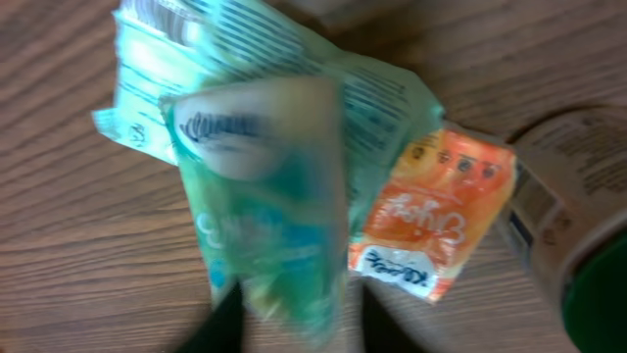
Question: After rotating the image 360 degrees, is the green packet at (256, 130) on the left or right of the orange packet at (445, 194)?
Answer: left

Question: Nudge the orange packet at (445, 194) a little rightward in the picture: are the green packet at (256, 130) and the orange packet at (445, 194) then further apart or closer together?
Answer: further apart

